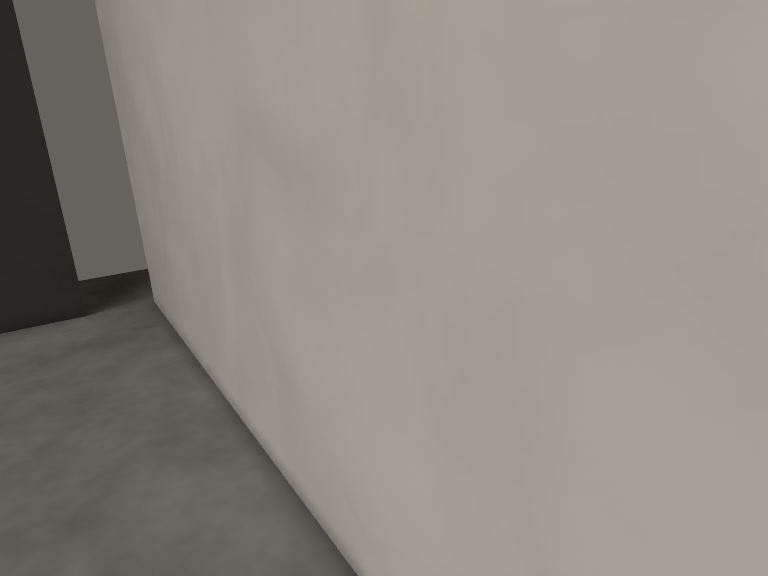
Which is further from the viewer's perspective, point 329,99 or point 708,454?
point 329,99

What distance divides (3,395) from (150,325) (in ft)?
1.794

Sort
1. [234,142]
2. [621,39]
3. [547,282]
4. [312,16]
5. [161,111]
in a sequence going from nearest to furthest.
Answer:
[621,39], [547,282], [312,16], [234,142], [161,111]

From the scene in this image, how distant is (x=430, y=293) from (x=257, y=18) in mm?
451

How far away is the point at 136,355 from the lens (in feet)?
5.678

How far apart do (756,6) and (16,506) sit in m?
1.264

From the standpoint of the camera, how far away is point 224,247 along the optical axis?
1.097 meters

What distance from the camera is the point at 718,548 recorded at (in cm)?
29.9

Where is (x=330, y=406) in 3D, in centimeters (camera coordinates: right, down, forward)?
(-7.3, 16.1, 76.7)

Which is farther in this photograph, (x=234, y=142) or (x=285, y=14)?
(x=234, y=142)

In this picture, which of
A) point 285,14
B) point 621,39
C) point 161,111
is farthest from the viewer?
point 161,111

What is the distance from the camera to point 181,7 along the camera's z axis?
1008mm

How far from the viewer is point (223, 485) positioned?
41.29 inches

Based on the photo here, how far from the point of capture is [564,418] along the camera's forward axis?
380 millimetres

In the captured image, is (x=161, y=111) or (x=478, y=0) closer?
(x=478, y=0)

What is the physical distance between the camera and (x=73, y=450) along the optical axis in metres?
1.213

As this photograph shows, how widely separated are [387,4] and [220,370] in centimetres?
110.3

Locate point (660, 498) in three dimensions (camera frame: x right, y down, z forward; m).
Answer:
(0.159, 0.121, 0.325)

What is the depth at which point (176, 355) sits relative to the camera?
1705 mm

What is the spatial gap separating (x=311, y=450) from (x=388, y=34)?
2.077ft

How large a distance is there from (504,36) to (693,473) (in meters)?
0.279

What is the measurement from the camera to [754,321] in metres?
0.259

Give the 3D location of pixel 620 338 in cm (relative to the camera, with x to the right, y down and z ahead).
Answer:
(13.7, 2.9, 32.6)
